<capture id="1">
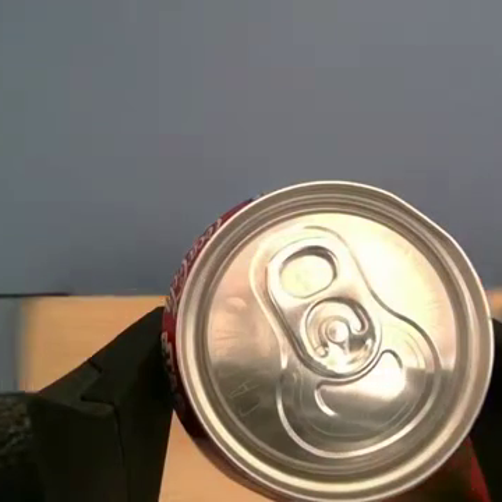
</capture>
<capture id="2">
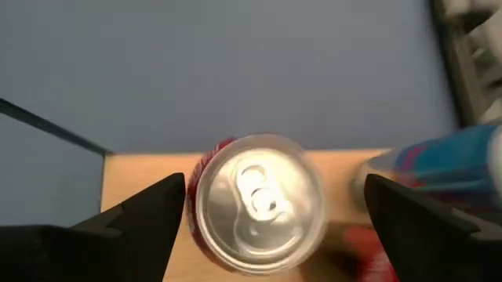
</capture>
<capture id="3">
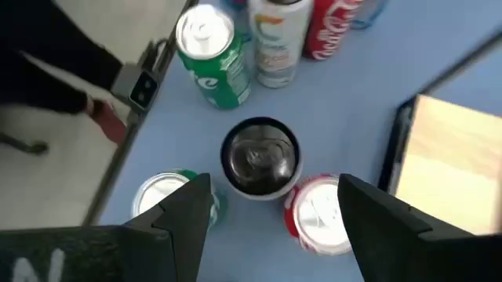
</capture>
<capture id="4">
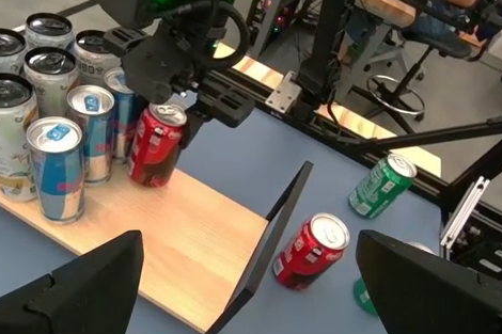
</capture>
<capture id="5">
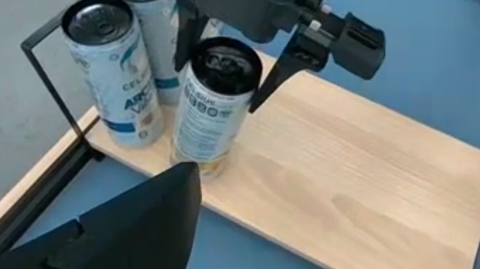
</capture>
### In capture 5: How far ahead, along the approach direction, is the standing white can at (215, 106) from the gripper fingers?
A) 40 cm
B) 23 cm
B

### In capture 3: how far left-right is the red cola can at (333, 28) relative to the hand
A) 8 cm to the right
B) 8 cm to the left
A

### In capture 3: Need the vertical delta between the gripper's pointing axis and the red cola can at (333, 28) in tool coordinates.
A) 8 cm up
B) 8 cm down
A

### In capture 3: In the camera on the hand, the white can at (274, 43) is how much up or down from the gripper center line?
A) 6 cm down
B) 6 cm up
B

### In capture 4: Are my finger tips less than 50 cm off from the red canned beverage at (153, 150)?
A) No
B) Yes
B

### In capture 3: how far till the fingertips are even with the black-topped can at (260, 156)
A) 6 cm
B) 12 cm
A

